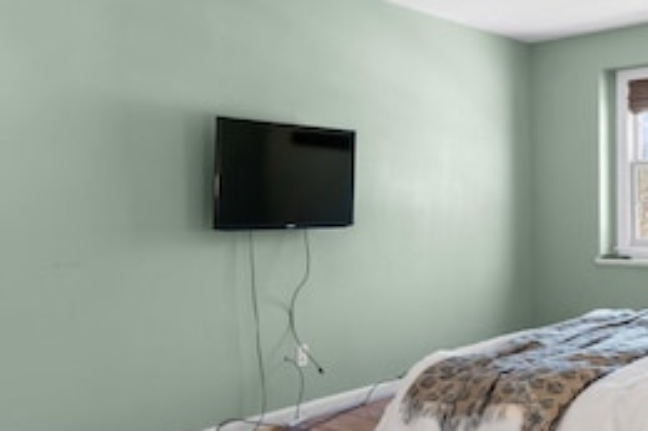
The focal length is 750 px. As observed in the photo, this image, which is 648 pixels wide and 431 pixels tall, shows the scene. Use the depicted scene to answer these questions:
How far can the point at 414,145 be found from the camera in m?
4.92

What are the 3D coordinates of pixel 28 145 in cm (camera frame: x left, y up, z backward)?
(121, 29, -328)

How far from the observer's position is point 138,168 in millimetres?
3603

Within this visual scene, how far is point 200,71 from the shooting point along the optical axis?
382 centimetres

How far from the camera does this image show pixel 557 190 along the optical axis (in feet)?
18.3

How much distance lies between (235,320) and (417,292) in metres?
1.45

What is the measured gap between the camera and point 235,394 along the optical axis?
3968 millimetres

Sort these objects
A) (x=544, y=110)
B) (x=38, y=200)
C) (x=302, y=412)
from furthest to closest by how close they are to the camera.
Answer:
(x=544, y=110), (x=302, y=412), (x=38, y=200)

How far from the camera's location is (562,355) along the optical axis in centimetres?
249

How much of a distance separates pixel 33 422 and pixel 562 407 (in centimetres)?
225

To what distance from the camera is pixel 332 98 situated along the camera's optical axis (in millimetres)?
4405

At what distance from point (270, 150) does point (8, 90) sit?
4.01 feet

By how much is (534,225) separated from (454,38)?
1.61 m

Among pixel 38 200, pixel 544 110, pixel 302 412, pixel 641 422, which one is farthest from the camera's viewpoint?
pixel 544 110

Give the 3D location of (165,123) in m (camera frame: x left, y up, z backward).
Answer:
(0.74, 0.44, -3.70)

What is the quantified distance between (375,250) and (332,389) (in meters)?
0.88

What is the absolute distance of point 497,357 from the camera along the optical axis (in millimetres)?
2543

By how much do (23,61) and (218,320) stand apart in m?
1.51

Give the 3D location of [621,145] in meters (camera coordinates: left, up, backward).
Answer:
(-2.19, 0.51, -5.31)

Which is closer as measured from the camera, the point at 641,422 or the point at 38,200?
the point at 641,422

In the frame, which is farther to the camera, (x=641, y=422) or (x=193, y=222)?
(x=193, y=222)

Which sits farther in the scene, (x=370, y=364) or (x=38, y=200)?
(x=370, y=364)

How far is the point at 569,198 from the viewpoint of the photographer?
5.49 meters
